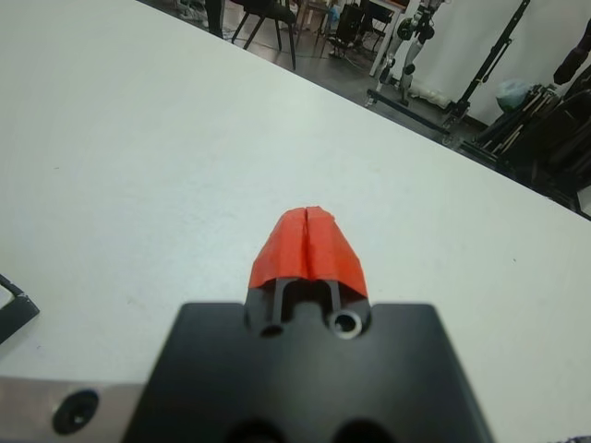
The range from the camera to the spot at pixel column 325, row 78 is 2.8 m.
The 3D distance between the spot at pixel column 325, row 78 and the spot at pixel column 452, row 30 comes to 1.3 m.
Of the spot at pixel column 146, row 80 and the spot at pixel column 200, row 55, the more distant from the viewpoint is the spot at pixel column 200, row 55.
